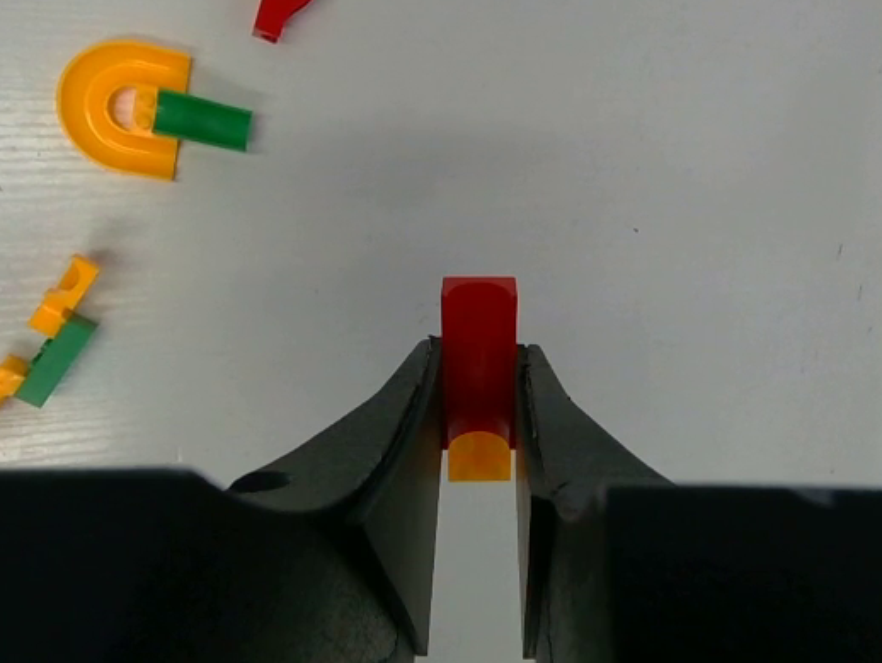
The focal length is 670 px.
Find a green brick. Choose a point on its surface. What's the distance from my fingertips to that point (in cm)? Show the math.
Where the fingertips would meet: pixel (482, 354), depth ≈ 14.9 cm
Green brick: pixel (65, 346), depth ≈ 23.6 cm
Ahead = object depth − fingertip depth = 23.6 − 14.9 = 8.7 cm
Right of the fingertips ≈ -15.3 cm
Down from the fingertips ≈ 0.8 cm
Distance = √(ahead² + right² + down²) = √(8.7² + (-15.3)² + 0.8²) = 17.6 cm
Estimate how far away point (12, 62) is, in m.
0.230
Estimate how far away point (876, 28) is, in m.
0.402
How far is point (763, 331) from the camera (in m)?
0.400
